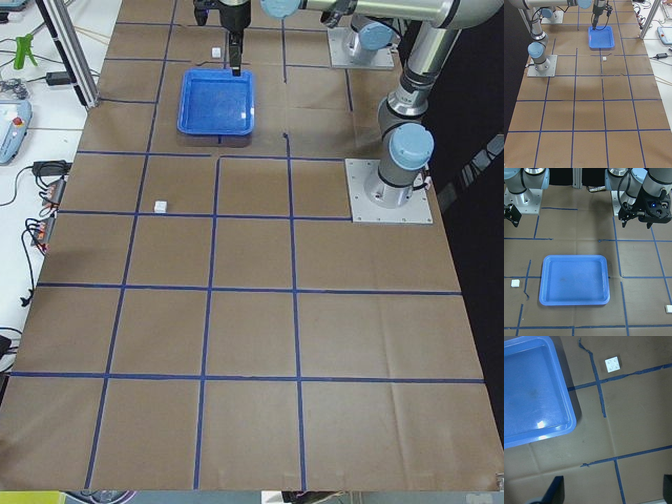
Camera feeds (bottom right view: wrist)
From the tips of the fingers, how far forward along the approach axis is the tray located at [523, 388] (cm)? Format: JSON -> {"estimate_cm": 30.1}
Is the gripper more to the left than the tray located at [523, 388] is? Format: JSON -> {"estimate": false}
